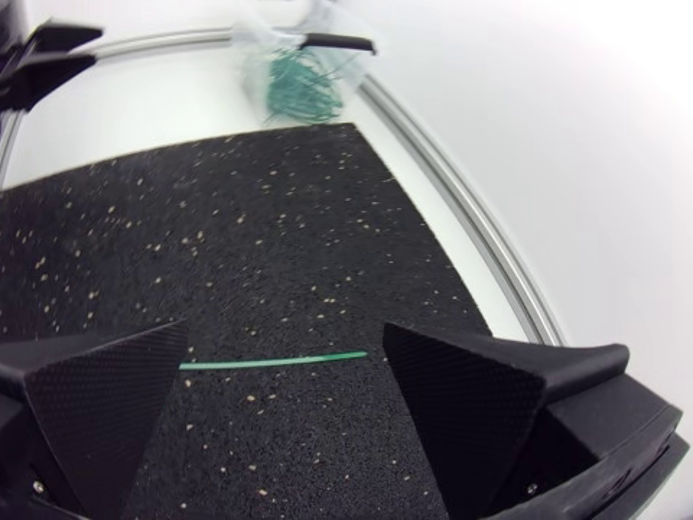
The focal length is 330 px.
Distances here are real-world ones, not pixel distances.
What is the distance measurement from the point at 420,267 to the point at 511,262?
159mm

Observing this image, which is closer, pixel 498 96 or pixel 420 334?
pixel 420 334

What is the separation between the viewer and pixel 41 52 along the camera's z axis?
18.0 cm

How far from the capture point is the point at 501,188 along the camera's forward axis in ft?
1.548

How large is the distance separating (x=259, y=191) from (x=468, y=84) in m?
0.375

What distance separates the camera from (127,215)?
1.035 feet

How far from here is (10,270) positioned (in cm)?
22.4

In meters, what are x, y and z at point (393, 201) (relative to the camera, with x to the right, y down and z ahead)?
(0.068, -0.082, 0.461)

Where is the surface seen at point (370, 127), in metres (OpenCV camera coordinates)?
(0.049, -0.239, 0.565)

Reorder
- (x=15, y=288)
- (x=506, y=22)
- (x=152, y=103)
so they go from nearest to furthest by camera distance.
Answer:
(x=15, y=288)
(x=506, y=22)
(x=152, y=103)

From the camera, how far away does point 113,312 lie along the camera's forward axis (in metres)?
0.260

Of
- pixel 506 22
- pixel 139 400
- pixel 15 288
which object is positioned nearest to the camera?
pixel 139 400

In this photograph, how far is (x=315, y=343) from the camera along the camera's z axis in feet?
1.051

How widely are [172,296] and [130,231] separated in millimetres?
98

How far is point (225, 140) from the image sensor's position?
0.422 metres

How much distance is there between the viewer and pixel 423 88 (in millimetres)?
534

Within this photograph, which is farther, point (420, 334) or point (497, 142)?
point (497, 142)

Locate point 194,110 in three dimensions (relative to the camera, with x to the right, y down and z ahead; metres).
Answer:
(-0.242, -0.246, 0.454)

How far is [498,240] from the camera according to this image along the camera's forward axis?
0.463 metres

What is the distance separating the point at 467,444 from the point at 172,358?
8.4 centimetres

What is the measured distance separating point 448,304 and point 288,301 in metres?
0.201

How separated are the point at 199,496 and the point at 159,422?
0.077m

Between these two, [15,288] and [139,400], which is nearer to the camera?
[139,400]
